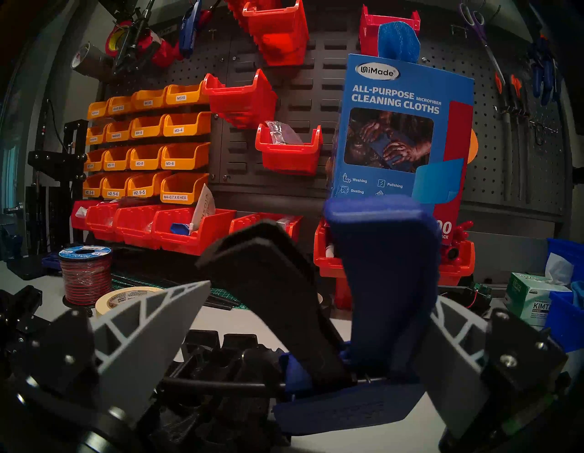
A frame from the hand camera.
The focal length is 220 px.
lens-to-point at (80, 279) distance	11.9 in
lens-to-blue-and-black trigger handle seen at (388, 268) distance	2.3 in
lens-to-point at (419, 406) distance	7.3 in
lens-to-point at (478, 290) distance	14.5 in
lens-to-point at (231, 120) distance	17.3 in
